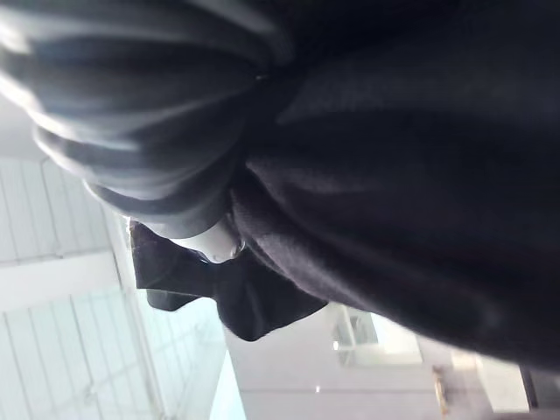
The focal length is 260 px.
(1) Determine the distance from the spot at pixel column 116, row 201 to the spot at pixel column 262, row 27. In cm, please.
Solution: Looks like 4.9 centimeters.
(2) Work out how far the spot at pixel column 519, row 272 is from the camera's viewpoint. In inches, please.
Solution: Somewhere near 2.0 inches.
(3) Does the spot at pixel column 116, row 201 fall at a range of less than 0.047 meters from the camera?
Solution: No
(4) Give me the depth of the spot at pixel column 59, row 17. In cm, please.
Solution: Approximately 3.1 centimeters.
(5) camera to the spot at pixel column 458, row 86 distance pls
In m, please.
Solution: Approximately 0.047 meters.
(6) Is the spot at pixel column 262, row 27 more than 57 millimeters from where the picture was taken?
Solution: No
